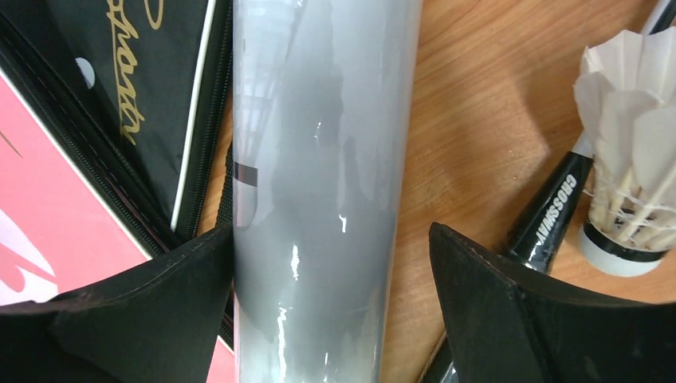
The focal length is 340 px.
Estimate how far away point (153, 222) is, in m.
0.192
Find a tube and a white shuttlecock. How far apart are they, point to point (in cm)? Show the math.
Tube: at (324, 51), depth ≈ 9.7 cm
White shuttlecock: at (625, 84), depth ≈ 9.7 cm
Gap across the image ≈ 8.7 cm
Depth gap = 9.7 - 9.7 = 0.0 cm
Straight-line distance = sqrt(gap across the image^2 + depth gap^2) = sqrt(8.7^2 + 0.0^2) = 8.7 cm
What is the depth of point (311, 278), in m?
0.113
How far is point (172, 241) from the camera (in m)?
0.194
